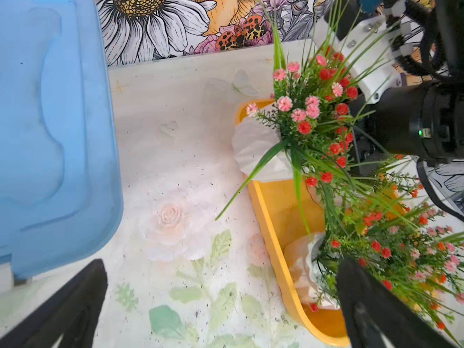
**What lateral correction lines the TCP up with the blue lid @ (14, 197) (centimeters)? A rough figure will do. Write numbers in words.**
sixteen centimetres to the left

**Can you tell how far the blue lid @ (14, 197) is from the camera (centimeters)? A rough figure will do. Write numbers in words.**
eighteen centimetres

